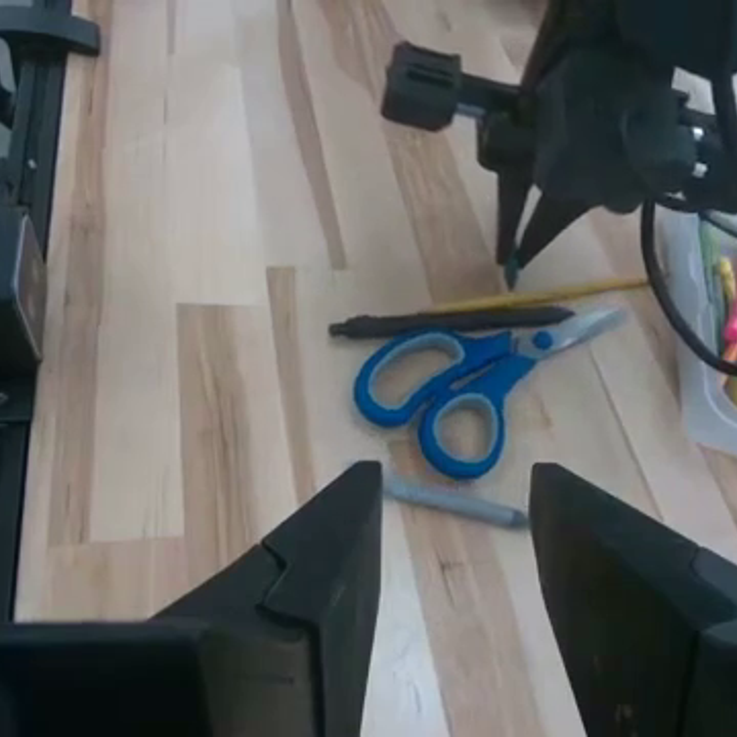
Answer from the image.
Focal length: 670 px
**Question:** A graduated filter darkens the photo progressively toward its bottom edge. Which of the grey pen at (404,490) or the scissors at (500,357) gets darkened more?
**Answer:** the grey pen

**Question:** Which way should the camera turn, right or left, for the scissors at (500,357) to still be visible after whatever is at the centre of the current view has left the frame?
**Answer:** right

